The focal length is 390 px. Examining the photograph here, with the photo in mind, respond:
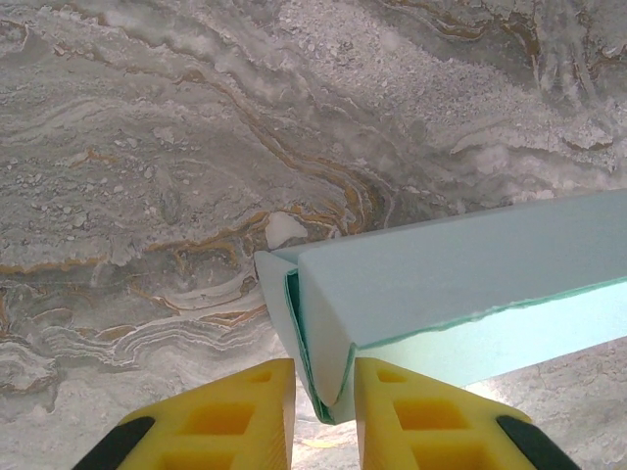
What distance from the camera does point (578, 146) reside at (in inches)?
9.68

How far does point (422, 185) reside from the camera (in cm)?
22.0

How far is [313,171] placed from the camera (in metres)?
0.207

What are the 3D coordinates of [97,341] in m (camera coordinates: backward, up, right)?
(-0.179, -0.050, -0.104)

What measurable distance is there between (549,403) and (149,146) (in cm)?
26.7

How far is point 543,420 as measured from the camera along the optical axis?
0.225m

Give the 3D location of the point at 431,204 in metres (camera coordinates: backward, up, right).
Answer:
(-0.221, 0.018, 0.065)

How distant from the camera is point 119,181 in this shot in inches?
7.32

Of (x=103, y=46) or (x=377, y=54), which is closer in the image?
(x=103, y=46)

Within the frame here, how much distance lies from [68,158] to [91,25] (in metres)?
0.068

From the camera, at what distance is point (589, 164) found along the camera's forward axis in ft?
0.809

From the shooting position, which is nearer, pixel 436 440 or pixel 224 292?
pixel 436 440

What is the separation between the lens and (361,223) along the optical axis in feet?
0.691

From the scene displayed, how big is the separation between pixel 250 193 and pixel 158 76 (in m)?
0.075

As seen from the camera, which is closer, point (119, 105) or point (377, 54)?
point (119, 105)

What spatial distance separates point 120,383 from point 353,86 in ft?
0.635

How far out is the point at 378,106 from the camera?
0.715ft

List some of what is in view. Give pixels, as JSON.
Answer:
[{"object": "box", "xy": [461, 265]}]
